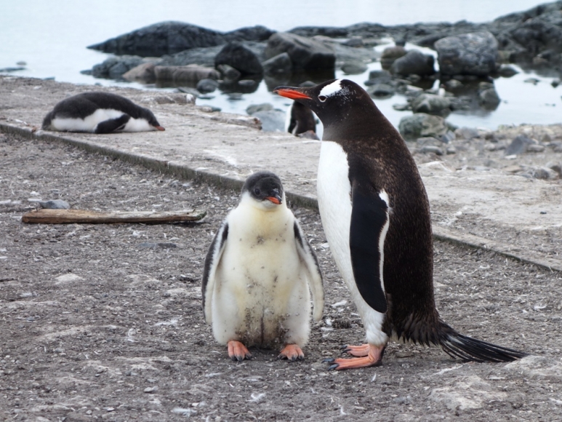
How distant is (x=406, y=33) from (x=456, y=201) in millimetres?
27664

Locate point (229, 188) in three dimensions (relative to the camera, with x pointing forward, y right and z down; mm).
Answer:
(5952, -429, -184)

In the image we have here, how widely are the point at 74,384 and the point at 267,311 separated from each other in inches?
37.9

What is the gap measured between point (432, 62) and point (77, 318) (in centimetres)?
1907

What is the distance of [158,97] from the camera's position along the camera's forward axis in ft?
34.9

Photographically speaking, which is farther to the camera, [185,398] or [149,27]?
[149,27]

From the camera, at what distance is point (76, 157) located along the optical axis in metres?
7.19

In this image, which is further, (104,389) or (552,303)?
(552,303)

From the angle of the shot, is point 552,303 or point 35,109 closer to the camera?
point 552,303

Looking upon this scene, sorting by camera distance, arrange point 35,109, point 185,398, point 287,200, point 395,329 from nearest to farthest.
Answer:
point 185,398 → point 395,329 → point 287,200 → point 35,109

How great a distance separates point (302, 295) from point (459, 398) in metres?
1.00

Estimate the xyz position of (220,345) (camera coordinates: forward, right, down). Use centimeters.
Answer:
(344, -29, 65)

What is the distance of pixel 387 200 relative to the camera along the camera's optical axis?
3187 mm

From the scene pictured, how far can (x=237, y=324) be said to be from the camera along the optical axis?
338 centimetres

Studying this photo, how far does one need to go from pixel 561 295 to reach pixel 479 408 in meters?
1.72

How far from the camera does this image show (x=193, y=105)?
34.2ft

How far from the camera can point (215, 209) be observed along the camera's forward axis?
5698 millimetres

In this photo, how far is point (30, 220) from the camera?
16.9 feet

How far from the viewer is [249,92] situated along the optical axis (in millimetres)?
18771

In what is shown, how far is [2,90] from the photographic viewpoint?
10.7 metres

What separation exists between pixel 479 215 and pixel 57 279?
3.05m

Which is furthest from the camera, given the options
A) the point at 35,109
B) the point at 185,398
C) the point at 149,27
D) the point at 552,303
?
the point at 149,27

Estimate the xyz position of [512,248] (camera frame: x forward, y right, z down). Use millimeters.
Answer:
(4621, 1501, 242)
